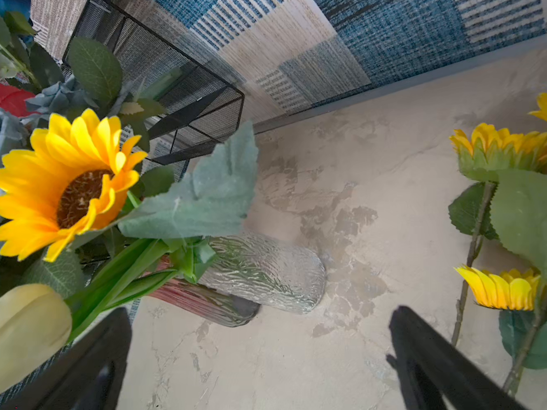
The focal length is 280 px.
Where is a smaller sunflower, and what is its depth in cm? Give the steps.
Pixel: (508, 292)
Edges: (496, 308), (498, 275)
Span in pixels = sqrt((498 - 496)^2 + (308 - 275)^2) = 33 px
Real span ≈ 2.6 cm
Depth = focal length * real span / span in pixels = 280 * 2.6 / 33 = 22.1 cm
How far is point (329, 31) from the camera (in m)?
0.42
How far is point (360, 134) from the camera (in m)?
0.44
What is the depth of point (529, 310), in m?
0.21
